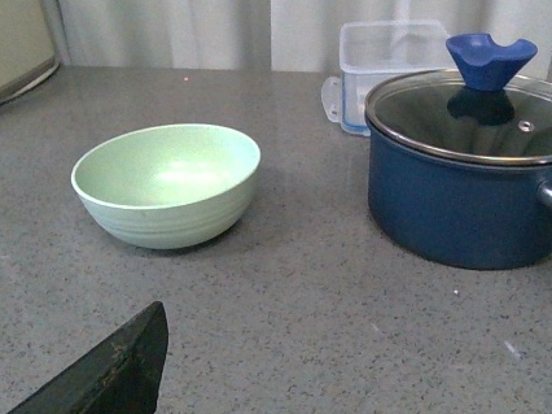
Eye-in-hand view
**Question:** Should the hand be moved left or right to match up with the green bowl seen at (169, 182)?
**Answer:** Should be left.

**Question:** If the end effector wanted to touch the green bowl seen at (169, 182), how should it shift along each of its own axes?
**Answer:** Move 141 millimetres to the left, 131 millimetres down and 302 millimetres forward.

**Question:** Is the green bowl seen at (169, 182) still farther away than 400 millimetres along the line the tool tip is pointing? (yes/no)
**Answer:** No.

